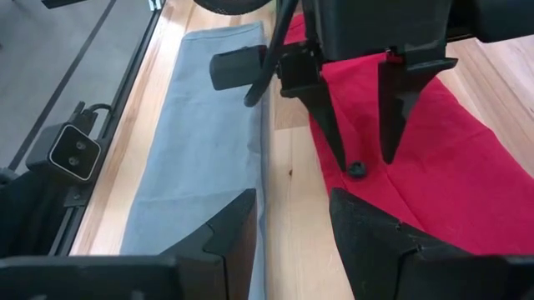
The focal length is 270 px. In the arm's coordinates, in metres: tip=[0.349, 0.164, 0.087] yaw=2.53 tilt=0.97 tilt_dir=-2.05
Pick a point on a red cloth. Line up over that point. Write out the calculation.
Red cloth: pixel (455, 187)
Spot straight below the gripper: (310, 257)
Gap right in the picture ≈ 0.106 m
Gap up in the picture ≈ 0.040 m
Picture right, in the arm's axes = (cos(yaw), sin(yaw)) = (cos(2.53), sin(2.53)) = (-0.819, 0.574)
Picture up, in the arm's axes = (-sin(yaw), cos(yaw)) = (-0.574, -0.819)
Move = gap right * picture right + gap up * picture up = 0.106 * (-0.819, 0.574) + 0.040 * (-0.574, -0.819) = (-0.110, 0.028) m
Goal = tip + move = (0.349, 0.164) + (-0.110, 0.028) = (0.239, 0.192) m
Length of the move = sqrt((-0.110)^2 + 0.028^2) = 0.114 m
Already lined up (within 0.02 m)? 0.114 >= 0.02, so no
